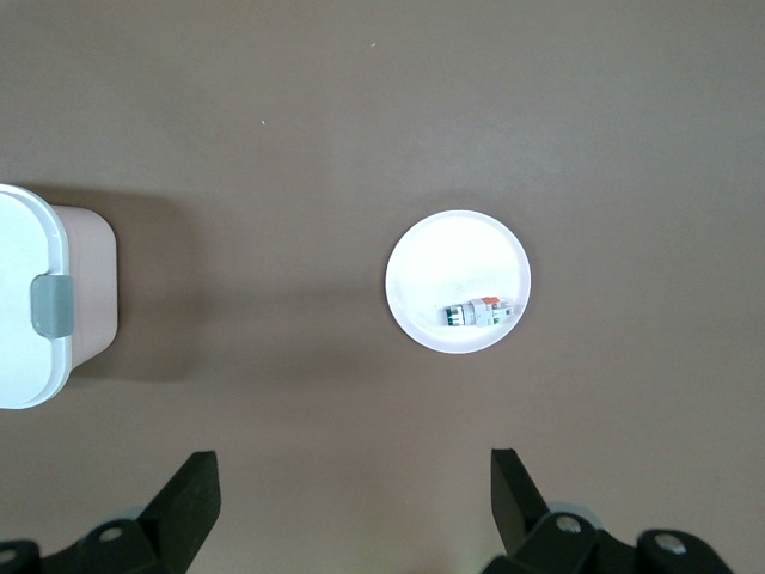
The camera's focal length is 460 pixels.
Q1. Is the gripper to the left of the white plate at x=418, y=269 in the image? Return a boolean.
A1. True

Q2. If the end effector travels 60 cm straight along where it's pointed, does it stop short of the white plate at x=418, y=269? Return a boolean.
A2. False

